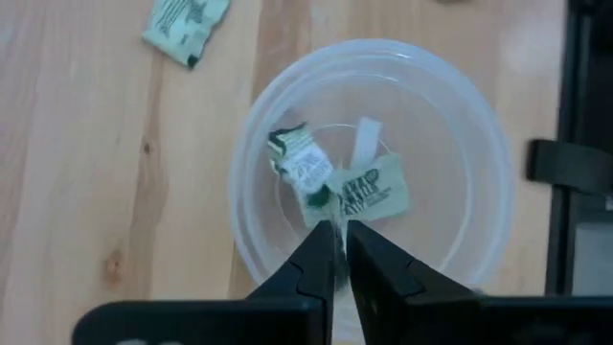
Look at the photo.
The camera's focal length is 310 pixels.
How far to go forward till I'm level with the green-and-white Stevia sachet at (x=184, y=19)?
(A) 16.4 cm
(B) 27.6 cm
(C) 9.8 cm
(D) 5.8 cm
D
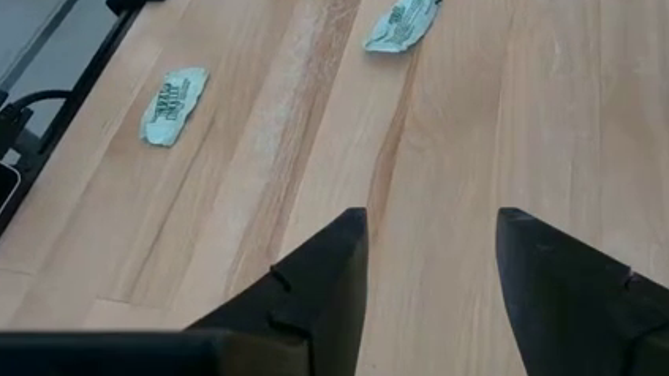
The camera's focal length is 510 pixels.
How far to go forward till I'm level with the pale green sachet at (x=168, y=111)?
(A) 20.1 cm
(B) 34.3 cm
A
